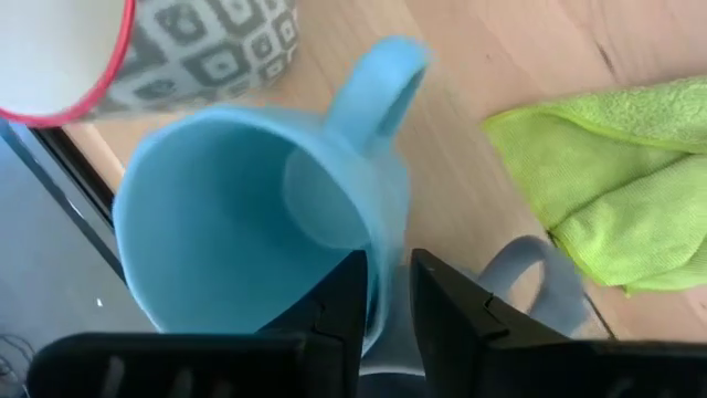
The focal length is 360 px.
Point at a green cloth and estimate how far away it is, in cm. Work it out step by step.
Location: (602, 150)
Opposite edges: (593, 93), (623, 286)
Size in the image = sqrt((623 - 593)^2 + (286 - 93)^2) = 195 px
Physical size ≈ 15.5 cm
Depth = focal length * physical size / size in the image = 360 * 15.5 / 195 = 28.6 cm
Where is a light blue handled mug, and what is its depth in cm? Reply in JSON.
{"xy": [266, 188], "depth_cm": 15.8}
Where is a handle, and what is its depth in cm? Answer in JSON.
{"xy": [373, 97], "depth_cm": 9.8}
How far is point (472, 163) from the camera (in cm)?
17.0
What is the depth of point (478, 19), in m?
0.28
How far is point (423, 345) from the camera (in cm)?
8.7
